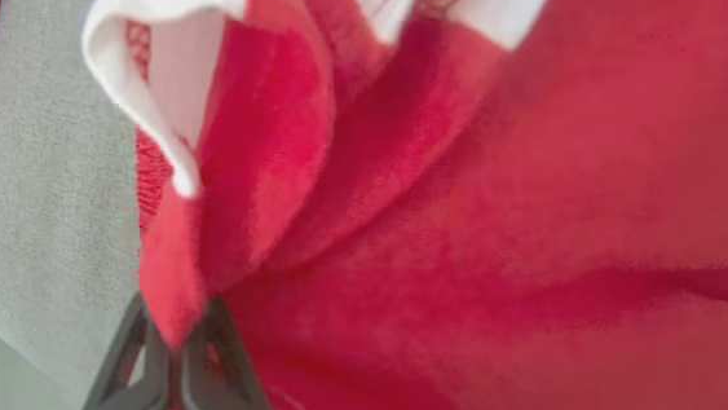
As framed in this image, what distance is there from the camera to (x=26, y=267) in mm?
330

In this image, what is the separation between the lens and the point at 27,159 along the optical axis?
0.327m

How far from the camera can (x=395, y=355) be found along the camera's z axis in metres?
0.134

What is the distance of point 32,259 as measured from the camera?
0.325 metres

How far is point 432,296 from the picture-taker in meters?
0.135

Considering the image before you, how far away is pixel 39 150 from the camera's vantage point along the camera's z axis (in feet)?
1.041
